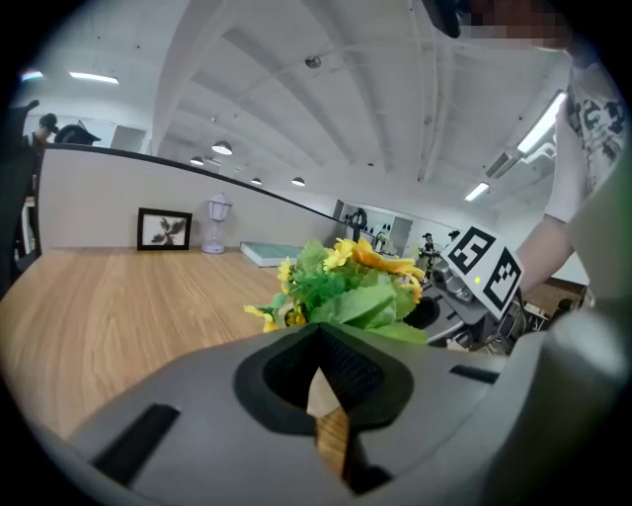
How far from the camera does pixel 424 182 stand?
4.254 metres

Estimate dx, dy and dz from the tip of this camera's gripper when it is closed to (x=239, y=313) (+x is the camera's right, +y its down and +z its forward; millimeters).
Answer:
(-132, 47, 102)

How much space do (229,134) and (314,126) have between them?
2.836m

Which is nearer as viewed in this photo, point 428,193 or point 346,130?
point 346,130

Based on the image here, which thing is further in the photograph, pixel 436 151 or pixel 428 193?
pixel 428 193

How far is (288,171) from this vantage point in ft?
20.143

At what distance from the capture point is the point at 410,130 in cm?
250.4

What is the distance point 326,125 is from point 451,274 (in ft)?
15.177

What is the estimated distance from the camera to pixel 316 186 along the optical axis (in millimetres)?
6085

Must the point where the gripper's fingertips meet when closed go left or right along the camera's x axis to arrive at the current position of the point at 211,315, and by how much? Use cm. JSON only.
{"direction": "left", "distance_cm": 16.4}

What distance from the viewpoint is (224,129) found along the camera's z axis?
11.318ft

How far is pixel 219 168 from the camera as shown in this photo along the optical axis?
4979 millimetres

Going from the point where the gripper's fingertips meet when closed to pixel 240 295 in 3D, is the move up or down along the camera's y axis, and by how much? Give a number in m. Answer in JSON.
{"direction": "down", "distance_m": 0.033}

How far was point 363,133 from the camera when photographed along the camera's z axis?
328.2 centimetres

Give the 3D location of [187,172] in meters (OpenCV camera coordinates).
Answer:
(-0.380, -0.231, 0.323)

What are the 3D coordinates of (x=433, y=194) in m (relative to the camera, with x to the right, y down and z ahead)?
(3.976, -1.949, 4.157)

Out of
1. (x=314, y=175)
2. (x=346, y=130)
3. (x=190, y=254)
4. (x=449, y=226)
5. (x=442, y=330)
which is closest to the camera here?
(x=442, y=330)

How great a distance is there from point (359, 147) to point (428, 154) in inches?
79.49

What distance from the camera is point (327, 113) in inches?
111.20

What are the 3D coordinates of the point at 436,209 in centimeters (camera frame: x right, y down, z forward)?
(411.0, -143.9, 418.7)

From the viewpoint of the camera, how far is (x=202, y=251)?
0.401 meters

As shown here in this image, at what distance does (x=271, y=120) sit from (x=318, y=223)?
4324 mm

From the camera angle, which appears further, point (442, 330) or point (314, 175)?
point (314, 175)

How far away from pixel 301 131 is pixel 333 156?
1.569 m

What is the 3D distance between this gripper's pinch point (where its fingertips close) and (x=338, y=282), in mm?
36

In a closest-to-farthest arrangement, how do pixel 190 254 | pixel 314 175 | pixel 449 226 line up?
pixel 190 254
pixel 449 226
pixel 314 175

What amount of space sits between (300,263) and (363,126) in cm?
440.9
